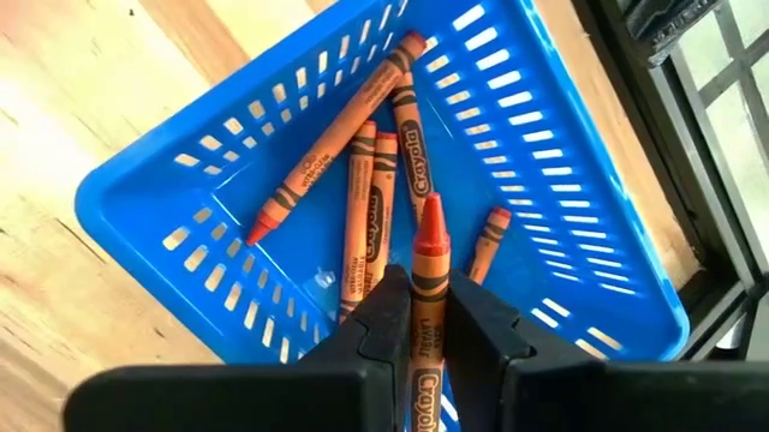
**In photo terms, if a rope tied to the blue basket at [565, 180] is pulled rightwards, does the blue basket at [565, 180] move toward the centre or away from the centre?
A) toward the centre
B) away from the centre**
B

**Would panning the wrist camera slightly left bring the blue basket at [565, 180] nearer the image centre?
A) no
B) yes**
A

